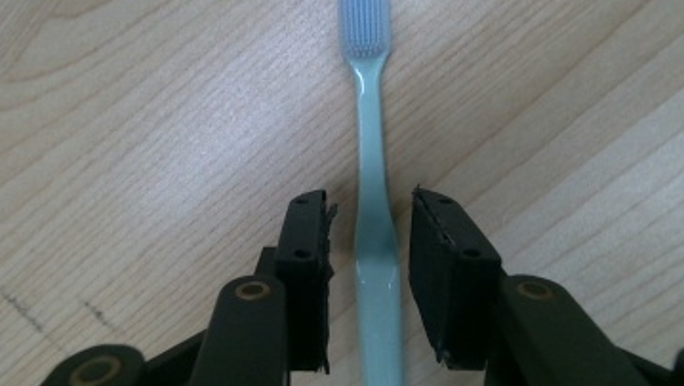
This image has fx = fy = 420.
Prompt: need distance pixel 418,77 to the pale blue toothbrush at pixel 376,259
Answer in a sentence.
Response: I get 4.8cm.

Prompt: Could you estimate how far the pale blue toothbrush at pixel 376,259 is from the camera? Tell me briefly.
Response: About 9.8cm from the camera.

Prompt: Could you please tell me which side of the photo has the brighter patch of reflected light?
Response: The left side.

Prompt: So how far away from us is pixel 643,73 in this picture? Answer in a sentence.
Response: Its depth is about 10.4cm.

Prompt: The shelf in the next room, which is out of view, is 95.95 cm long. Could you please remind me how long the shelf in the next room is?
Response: 95.95 cm

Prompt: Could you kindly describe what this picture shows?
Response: A pale blue toothbrush lies on a light wood-grain surface, between the two jaws of a gripper.

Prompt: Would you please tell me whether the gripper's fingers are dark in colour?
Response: Yes, the gripper's fingers are black.

